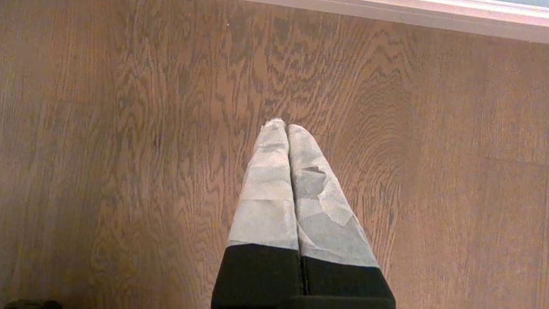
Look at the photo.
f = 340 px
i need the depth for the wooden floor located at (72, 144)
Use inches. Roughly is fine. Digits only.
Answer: 21
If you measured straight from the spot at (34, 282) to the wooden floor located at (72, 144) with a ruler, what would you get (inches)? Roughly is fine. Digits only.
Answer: 9
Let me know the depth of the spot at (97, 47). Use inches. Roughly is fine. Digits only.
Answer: 21
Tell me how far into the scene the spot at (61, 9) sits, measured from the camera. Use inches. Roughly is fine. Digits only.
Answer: 21
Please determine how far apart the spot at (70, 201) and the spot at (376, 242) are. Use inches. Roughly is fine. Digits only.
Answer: 20
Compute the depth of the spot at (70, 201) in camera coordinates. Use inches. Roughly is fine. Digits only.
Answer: 21
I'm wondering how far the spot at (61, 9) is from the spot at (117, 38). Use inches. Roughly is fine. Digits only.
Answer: 4
